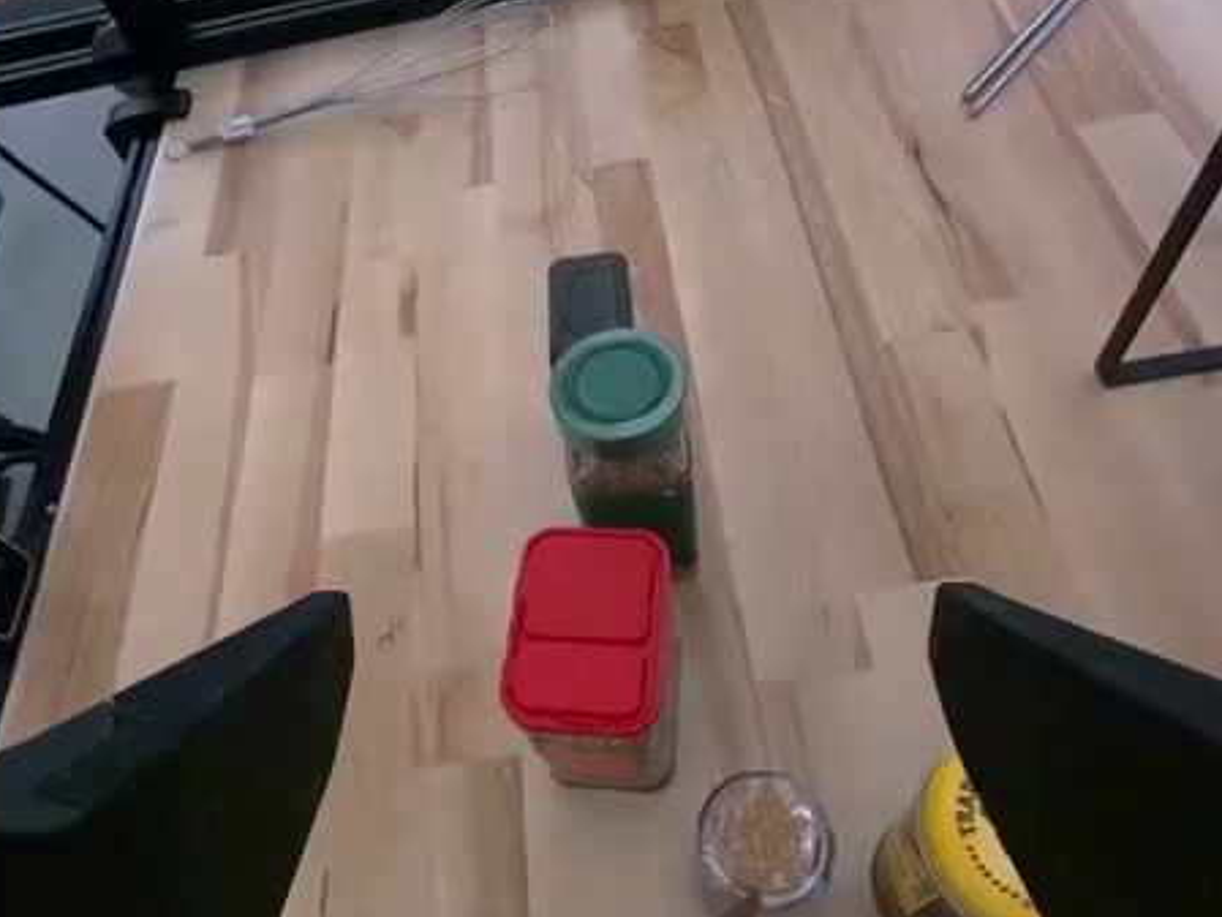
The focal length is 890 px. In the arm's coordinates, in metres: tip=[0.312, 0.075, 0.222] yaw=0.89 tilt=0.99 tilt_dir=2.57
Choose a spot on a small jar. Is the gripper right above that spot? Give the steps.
Small jar: pixel (591, 654)
Where the gripper would land: (710, 898)
Gap right in the picture ≈ -0.028 m
Gap up in the picture ≈ 0.063 m
Picture right, in the arm's axes = (cos(yaw), sin(yaw)) = (cos(0.89), sin(0.89)) = (0.629, 0.777)
Picture up, in the arm's axes = (-sin(yaw), cos(yaw)) = (-0.777, 0.629)
Move = gap right * picture right + gap up * picture up = -0.028 * (0.629, 0.777) + 0.063 * (-0.777, 0.629) = (-0.067, 0.018) m
New position = tip + move = (0.312, 0.075) + (-0.067, 0.018) = (0.245, 0.093) m
Length of the move = sqrt((-0.067)^2 + 0.018^2) = 0.069 m
Lined up (within 0.02 m)? 0.069 >= 0.02, so no
